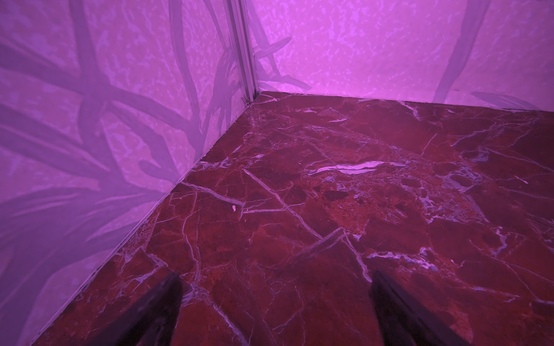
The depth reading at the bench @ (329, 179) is 24.7 centimeters.
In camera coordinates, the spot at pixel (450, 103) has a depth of 36.0 centimeters.
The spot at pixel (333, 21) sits 35.1 centimeters from the camera.
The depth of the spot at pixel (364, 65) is 37.7 centimeters.
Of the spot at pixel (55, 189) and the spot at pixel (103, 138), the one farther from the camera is the spot at pixel (103, 138).
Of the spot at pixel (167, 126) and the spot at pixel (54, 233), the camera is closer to the spot at pixel (54, 233).
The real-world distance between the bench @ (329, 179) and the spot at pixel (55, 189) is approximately 30.7 centimeters.
